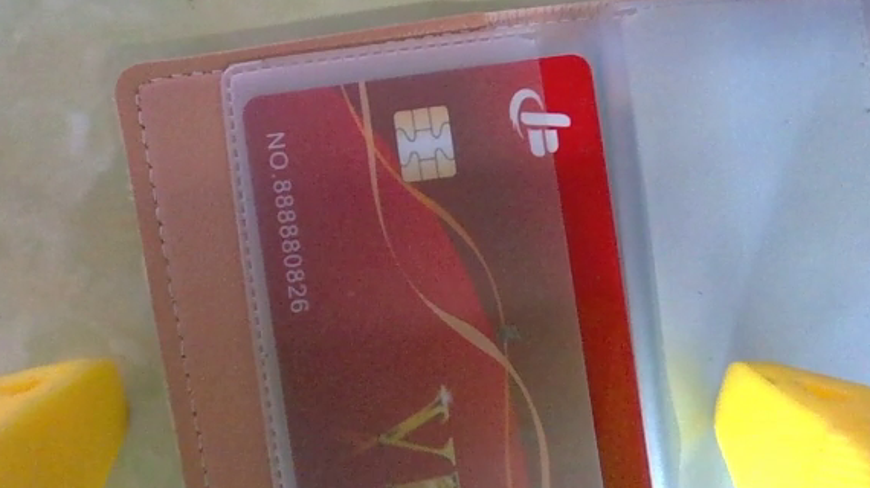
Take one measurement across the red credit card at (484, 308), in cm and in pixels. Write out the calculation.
Real size ≈ 5.5 cm
Opposite edges: (268, 337), (622, 291)
Size in pixels = sqrt((622 - 268)^2 + (337 - 291)^2) = 357 px
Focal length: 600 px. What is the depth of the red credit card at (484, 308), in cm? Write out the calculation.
Distance = focal length * real size / size in pixels = 600 * 5.5 / 357 = 9.2 cm
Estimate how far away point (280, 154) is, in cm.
9.1
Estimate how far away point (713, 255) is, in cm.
9.7
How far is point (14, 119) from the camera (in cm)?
9.6
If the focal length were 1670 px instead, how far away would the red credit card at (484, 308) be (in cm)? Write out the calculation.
Distance = focal length * real size / size in pixels = 1670 * 5.5 / 357 = 25.7 cm
